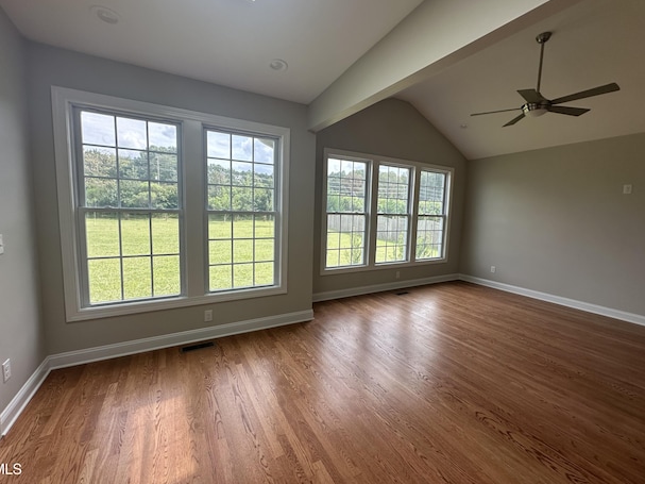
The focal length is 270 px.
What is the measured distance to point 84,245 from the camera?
7.73ft

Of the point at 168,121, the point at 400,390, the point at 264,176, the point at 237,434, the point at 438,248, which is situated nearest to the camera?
the point at 237,434

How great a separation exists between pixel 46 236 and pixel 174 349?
1.46 metres

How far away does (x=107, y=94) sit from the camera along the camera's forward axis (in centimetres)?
227

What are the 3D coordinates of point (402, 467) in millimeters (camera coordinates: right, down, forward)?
(450, 1269, 1527)

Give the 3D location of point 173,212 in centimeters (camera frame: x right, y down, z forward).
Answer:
(-149, -30, 267)

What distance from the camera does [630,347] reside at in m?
2.99

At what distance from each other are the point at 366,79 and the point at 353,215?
2.40 metres

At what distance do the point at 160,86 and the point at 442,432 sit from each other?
3629mm

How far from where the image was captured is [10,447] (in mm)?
1573

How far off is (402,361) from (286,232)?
1.86 metres

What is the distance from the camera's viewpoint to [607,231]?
12.8ft

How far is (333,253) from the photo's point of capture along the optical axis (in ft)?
14.3

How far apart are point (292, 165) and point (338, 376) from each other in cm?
228

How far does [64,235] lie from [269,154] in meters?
2.02

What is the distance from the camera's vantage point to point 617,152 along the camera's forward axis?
3773 mm

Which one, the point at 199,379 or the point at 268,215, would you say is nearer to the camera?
the point at 199,379

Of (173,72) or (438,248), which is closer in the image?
(173,72)

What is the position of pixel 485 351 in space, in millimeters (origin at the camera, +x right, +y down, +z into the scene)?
(1730, 1160, 2851)

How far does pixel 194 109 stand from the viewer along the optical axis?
262 cm

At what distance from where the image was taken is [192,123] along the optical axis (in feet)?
8.63

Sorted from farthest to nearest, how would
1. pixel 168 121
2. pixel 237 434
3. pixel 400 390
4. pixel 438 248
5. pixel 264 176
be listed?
1. pixel 438 248
2. pixel 264 176
3. pixel 168 121
4. pixel 400 390
5. pixel 237 434

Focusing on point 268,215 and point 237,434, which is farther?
point 268,215
